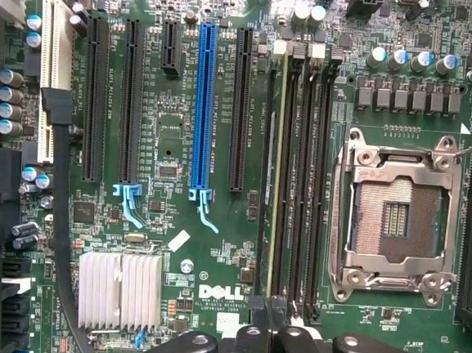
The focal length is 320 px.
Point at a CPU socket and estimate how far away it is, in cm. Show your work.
Location: (396, 196)
Endpoints: (390, 290), (398, 148)
Apparent size = sqrt((398 - 390)^2 + (290 - 148)^2) = 142 px
Physical size: about 8.3 cm
Distance = focal length * physical size / apparent size = 320 * 8.3 / 142 = 18.7 cm
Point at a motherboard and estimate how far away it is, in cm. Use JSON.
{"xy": [265, 147], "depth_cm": 18.7}
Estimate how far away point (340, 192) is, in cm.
17.9
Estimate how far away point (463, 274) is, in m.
0.193
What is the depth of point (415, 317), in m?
0.197
